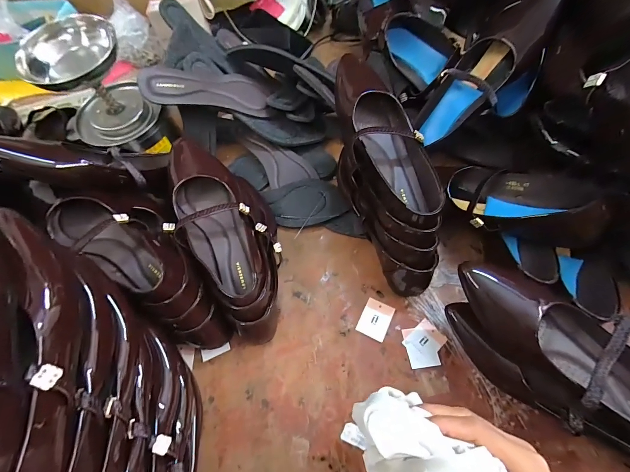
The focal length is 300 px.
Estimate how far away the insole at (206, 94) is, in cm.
48.1
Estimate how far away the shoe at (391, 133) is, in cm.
38.9
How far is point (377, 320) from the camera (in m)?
0.414
